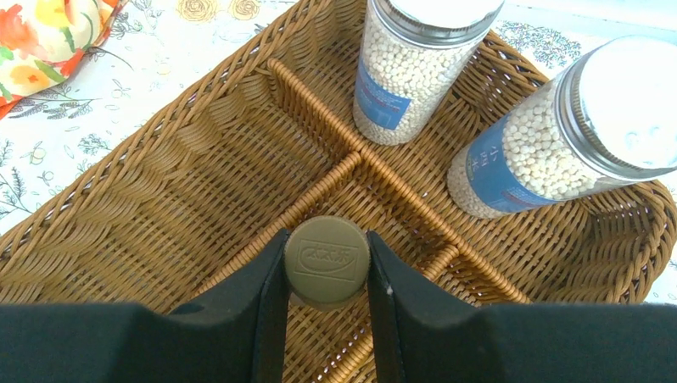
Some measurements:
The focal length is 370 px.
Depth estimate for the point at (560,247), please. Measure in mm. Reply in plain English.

From where the picture was taken, the point at (560,247) is about 279 millimetres away.

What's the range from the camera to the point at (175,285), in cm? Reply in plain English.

The range from the camera to the point at (175,285) is 26 centimetres.

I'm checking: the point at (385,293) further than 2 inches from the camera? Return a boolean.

true

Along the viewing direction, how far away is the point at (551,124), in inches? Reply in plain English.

The point at (551,124) is at a depth of 6 inches.

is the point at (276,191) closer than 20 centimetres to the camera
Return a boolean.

false

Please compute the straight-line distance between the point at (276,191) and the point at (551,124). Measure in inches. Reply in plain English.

Between the point at (276,191) and the point at (551,124), the distance is 7 inches.

